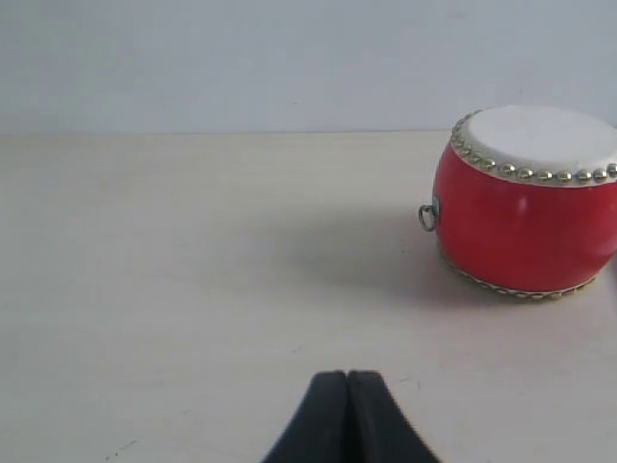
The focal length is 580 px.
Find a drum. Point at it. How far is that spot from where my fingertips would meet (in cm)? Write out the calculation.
Where the fingertips would meet: pixel (347, 414), depth ≈ 12.0 cm
Drum: pixel (528, 214), depth ≈ 37.4 cm
Forward = object depth - fingertip depth = 37.4 - 12.0 = 25.4 cm
Right of the fingertips ≈ 11.9 cm
Down from the fingertips ≈ -6.0 cm
Distance = √(forward² + right² + down²) = √(25.4² + 11.9² + (-6.0)²) = 28.7 cm
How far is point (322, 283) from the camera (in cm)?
43.2
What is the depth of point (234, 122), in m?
0.647
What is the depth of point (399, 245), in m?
0.474
